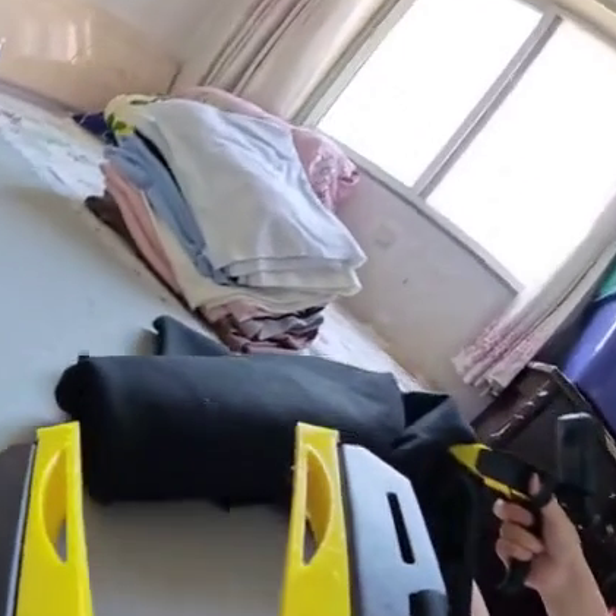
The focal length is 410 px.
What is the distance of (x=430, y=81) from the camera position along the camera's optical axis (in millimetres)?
2056

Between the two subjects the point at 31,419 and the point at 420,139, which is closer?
the point at 31,419

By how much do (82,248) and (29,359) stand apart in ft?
0.93

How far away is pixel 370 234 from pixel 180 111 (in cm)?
131.9

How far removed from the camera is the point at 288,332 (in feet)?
2.38

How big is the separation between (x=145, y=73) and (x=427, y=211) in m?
1.74

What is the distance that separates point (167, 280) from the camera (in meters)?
0.58

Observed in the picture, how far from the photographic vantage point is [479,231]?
192.0cm

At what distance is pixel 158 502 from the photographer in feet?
0.72

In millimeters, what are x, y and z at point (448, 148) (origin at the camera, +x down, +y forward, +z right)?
(-793, 1992, 711)

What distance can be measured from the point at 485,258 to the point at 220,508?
173.5 centimetres

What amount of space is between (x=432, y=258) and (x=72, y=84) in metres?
1.95

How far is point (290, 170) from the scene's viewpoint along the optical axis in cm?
79.9

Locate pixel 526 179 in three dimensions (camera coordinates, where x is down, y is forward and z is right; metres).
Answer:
(-0.636, 1.849, 1.039)

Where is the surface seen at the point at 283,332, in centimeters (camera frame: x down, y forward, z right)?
(4.1, 70.5, -4.2)

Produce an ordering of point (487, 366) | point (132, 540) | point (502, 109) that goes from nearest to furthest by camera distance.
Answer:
point (132, 540)
point (487, 366)
point (502, 109)

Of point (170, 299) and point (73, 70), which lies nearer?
point (170, 299)

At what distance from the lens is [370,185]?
1910 mm

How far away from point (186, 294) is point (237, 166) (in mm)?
232

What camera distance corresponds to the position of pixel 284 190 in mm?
696

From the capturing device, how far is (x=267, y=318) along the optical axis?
2.180 feet

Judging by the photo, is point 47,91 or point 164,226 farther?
point 47,91

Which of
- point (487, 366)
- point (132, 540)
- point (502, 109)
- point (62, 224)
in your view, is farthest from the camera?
point (502, 109)
